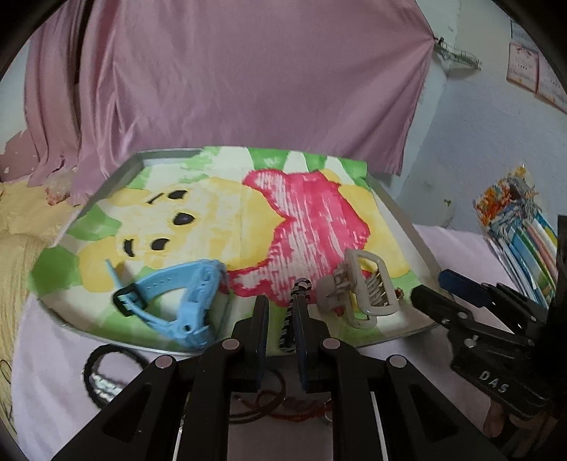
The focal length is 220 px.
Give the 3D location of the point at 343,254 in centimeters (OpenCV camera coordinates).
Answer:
(6.3, 0.7, 21.4)

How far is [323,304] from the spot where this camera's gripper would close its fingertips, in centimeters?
4.8

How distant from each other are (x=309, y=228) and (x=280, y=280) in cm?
8.1

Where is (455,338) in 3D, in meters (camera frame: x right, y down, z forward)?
(0.106, 0.055, 0.092)

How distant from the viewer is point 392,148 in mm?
950

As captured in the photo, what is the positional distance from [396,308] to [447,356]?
9.9 centimetres

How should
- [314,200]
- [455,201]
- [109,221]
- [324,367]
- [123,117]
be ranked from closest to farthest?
[324,367]
[109,221]
[314,200]
[123,117]
[455,201]

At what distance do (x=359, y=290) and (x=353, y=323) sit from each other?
2.7 centimetres

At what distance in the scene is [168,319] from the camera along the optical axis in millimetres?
131

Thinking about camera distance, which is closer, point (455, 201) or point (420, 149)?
point (455, 201)

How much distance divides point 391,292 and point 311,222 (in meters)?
0.12

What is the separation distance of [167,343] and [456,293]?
0.756ft

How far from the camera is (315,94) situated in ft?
2.38

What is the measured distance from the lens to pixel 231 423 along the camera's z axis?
97 millimetres

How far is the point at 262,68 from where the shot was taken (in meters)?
0.62

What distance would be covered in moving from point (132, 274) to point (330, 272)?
173mm

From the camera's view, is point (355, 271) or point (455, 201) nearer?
point (355, 271)

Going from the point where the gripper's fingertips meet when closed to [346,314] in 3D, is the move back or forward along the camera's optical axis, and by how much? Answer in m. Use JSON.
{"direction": "forward", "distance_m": 0.021}

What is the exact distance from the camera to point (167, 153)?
0.833 feet

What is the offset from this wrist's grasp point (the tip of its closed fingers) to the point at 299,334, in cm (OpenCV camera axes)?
(0.8, 0.1, -4.7)

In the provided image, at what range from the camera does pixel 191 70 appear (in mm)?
554

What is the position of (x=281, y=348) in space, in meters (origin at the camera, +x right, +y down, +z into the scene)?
(0.001, 0.068, 0.137)

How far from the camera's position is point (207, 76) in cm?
58.9

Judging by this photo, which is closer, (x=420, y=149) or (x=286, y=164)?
(x=286, y=164)

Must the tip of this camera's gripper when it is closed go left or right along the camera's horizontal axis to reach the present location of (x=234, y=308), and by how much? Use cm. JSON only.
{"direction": "left", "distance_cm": 3.4}

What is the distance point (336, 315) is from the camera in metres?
0.16

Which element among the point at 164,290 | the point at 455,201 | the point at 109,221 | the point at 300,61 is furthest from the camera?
the point at 455,201
